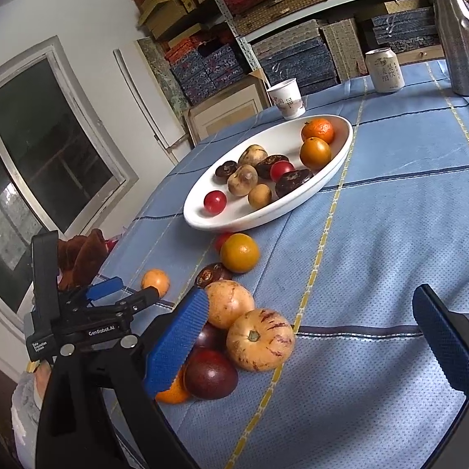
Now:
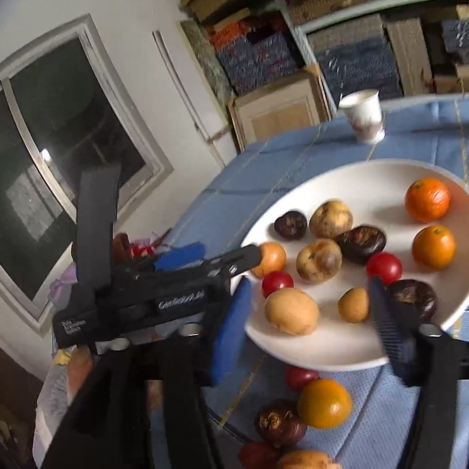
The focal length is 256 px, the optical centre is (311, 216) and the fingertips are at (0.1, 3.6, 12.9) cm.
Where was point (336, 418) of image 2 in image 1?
[244, 254]
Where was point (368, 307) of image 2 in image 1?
[268, 191]
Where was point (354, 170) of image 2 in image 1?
[273, 129]
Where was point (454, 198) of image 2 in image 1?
[336, 128]
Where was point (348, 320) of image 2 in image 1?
[256, 203]
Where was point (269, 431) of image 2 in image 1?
[203, 283]
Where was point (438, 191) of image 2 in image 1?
[324, 125]
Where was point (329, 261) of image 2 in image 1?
[248, 176]
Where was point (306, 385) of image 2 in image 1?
[226, 241]
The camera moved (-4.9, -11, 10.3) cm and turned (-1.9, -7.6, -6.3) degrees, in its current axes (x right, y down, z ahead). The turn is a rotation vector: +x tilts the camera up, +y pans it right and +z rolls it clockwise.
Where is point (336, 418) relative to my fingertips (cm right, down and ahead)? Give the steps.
In image 1: (244, 254)
Lens distortion: too large to triangulate
Depth ≈ 12.7 cm
Right of the camera ≈ 1.6 cm
Down from the camera ≈ 13.1 cm
From the fingertips = (right, down, depth) - fingertips = (1.6, 13.1, 12.7) - (0.1, 3.6, 12.9) = (1.5, 9.5, -0.2) cm
If I closed now, would that point be between the fingertips? no
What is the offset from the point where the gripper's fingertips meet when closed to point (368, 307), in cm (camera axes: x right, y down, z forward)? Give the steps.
In image 1: (268, 191)
Lens distortion: small
With the camera's turn undone = (268, 191) rotated by (1.9, 7.6, 6.3) degrees = (306, 180)
Disparity in y = 180 - 307 = -127 px
Pixels from centre = 180 - 216 = -36 px
Depth = (focal length · move down - pixels from centre · move ahead) / disparity = (256 · (-11) - (-36) · 10.3) / (-127) = (-2816 - (-370.8)) / (-127) = -2445.2 / (-127) = 19.3 cm
Right of the camera ≈ 4.5 cm
Down from the camera ≈ 7.3 cm
From the fingertips = (right, down, depth) - fingertips = (4.5, 7.3, 19.3) - (0.1, 3.6, 12.9) = (4.4, 3.7, 6.4) cm
If I closed now, would that point be between the fingertips? no
